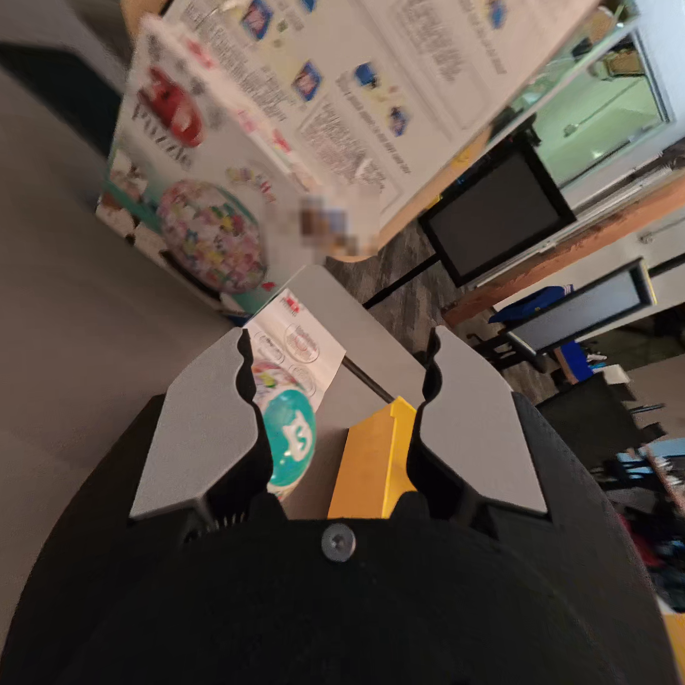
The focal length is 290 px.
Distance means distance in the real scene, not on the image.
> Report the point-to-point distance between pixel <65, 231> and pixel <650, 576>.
257.4 in
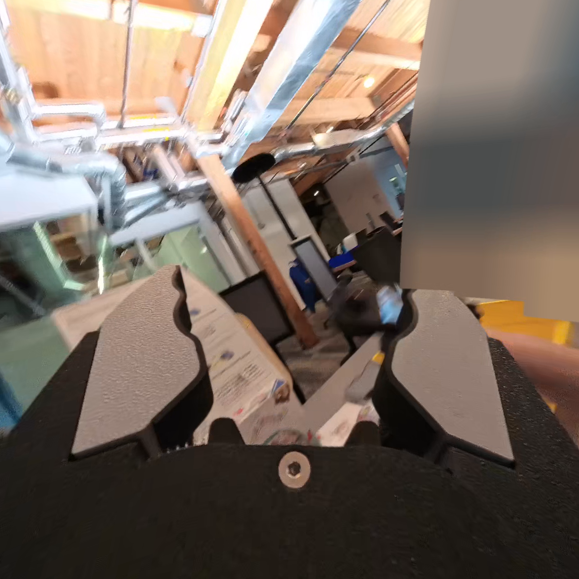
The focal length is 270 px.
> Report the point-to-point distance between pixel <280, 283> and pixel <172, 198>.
76.7 in
